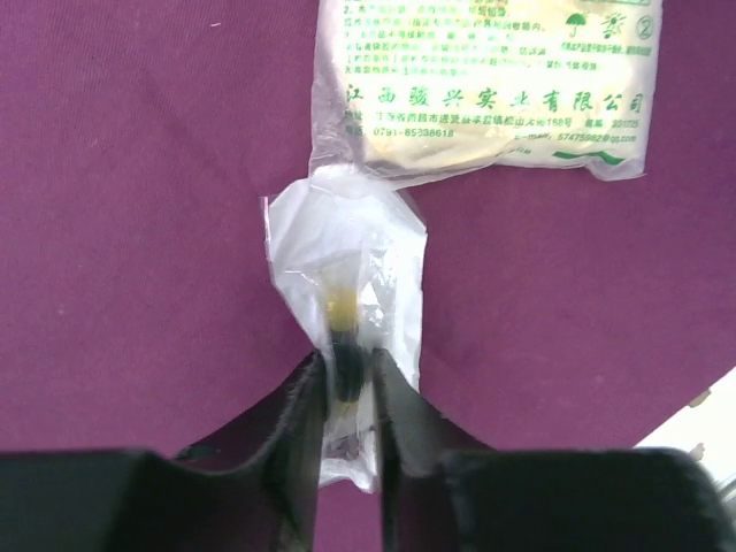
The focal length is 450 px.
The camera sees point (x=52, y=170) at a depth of 12.5 cm.
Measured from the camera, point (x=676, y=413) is 17.1 cm away.
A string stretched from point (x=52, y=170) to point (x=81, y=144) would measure 1.2 cm.
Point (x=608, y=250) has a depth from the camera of 14.7 cm.
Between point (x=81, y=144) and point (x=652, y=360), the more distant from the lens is point (x=652, y=360).
